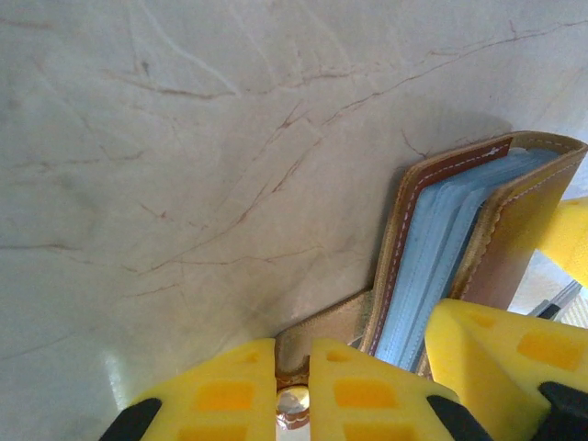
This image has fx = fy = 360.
camera distance difference point <390, 130> vs point <55, 391>: 22mm
point <452, 370> to point <525, 169> dist: 62mm
depth to point <525, 169>: 104mm
point <205, 340> distance from viewpoint: 76mm
point <292, 396> depth (from camera): 102mm
